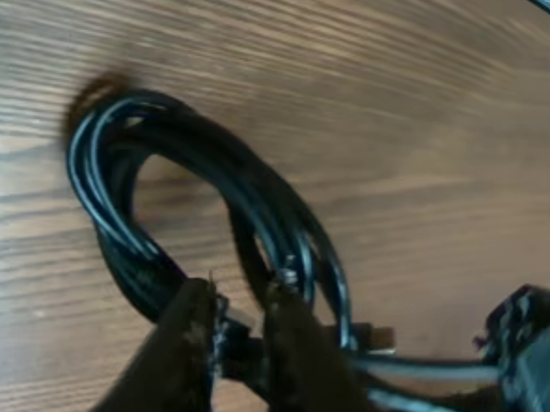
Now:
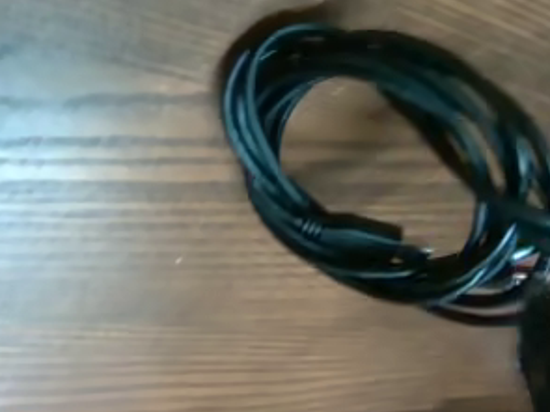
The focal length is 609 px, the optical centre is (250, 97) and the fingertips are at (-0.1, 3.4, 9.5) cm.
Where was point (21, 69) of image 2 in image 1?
out of view
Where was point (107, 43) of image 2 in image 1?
out of view
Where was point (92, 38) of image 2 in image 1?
out of view
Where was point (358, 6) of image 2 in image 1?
[186, 47]
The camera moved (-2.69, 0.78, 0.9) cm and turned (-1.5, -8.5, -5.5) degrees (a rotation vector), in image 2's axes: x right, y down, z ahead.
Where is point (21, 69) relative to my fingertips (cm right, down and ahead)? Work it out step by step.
Same point in image 1: out of view, so can't triangulate
Depth ≈ 19.1 cm
Right of the camera = (x - centre x) × depth / focal length = (21 - 250) × 19.1 / 609 = -7.2 cm
Down from the camera = (y - centre y) × depth / focal length = (69 - 97) × 19.1 / 609 = -0.9 cm
From the fingertips = (right, down, depth) - fingertips = (-7.2, -0.9, 19.1) - (-0.1, 3.4, 9.5) = (-7.1, -4.3, 9.6) cm
Between the fingers? no
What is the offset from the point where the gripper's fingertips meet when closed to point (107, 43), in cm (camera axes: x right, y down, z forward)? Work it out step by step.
Same point in image 1: out of view, so can't triangulate
Depth ≈ 19.5 cm
Right of the camera = (x - centre x) × depth / focal length = (107 - 250) × 19.5 / 609 = -4.6 cm
Down from the camera = (y - centre y) × depth / focal length = (43 - 97) × 19.5 / 609 = -1.7 cm
From the fingertips = (right, down, depth) - fingertips = (-4.6, -1.7, 19.5) - (-0.1, 3.4, 9.5) = (-4.5, -5.1, 10.0) cm
Between the fingers? no
